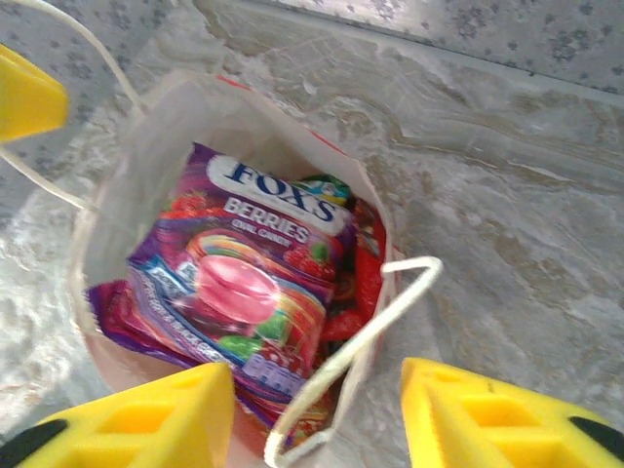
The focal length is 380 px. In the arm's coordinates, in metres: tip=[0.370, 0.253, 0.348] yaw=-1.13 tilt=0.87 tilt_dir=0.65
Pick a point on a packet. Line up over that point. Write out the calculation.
Packet: pixel (230, 285)
Spot straight below the gripper: (393, 390)
Error right in the image ~ -0.071 m
Error up in the image ~ 0.055 m
Image right, in the arm's axes = (cos(yaw), sin(yaw)) = (cos(-1.13), sin(-1.13)) = (0.427, -0.904)
Image up, in the arm's axes = (-sin(yaw), cos(yaw)) = (0.904, 0.427)
Move = error right * image right + error up * image up = -0.071 * (0.427, -0.904) + 0.055 * (0.904, 0.427) = (0.019, 0.088) m
Goal = tip + move = (0.370, 0.253) + (0.019, 0.088) = (0.389, 0.341) m
Distance to move = sqrt(0.019**2 + 0.088**2) = 0.090 m
Lined up before moving (within 0.02 m)? 0.090 >= 0.02, so no
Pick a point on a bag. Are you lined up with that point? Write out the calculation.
Bag: pixel (211, 111)
Spot straight below the gripper: (393, 390)
Error right in the image ~ -0.098 m
Error up in the image ~ 0.184 m
Image right, in the arm's axes = (cos(yaw), sin(yaw)) = (cos(-1.13), sin(-1.13)) = (0.427, -0.904)
Image up, in the arm's axes = (-sin(yaw), cos(yaw)) = (0.904, 0.427)
Move = error right * image right + error up * image up = -0.098 * (0.427, -0.904) + 0.184 * (0.904, 0.427) = (0.124, 0.167) m
Goal = tip + move = (0.370, 0.253) + (0.124, 0.167) = (0.494, 0.420) m
Distance to move = sqrt(0.124**2 + 0.167**2) = 0.208 m
Lined up (within 0.02 m)? 0.208 >= 0.02, so no
